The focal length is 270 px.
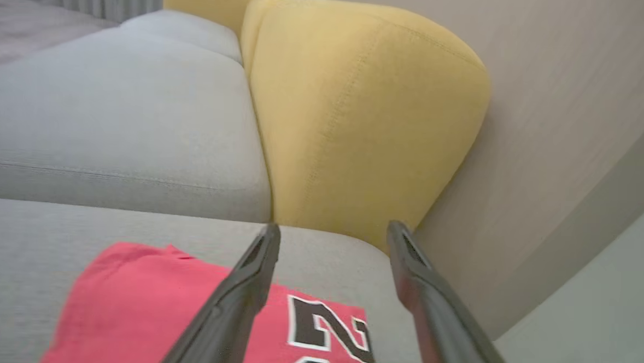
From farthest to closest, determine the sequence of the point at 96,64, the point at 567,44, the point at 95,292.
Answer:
1. the point at 96,64
2. the point at 567,44
3. the point at 95,292

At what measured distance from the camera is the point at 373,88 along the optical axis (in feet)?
1.277

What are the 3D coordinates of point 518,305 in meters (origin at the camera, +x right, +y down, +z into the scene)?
(0.381, 0.239, 0.482)

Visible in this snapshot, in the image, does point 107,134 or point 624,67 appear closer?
point 624,67

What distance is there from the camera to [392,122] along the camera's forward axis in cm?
41.7

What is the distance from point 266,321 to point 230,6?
2639 mm

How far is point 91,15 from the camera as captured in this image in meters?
2.731

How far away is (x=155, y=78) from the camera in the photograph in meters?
0.714

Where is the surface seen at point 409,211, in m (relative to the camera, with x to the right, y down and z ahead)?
(0.176, 0.061, 0.535)

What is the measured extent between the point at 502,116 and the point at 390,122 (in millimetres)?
234

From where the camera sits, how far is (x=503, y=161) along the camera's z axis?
478 mm

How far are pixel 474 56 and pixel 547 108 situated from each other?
0.142 m

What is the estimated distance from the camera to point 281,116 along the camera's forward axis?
1.767 feet

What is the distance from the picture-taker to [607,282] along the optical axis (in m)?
0.412

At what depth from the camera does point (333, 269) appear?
341 mm

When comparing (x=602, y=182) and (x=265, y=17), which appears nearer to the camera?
(x=602, y=182)

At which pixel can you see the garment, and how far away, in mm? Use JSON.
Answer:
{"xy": [144, 303], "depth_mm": 164}

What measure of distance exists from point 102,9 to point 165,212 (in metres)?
3.448
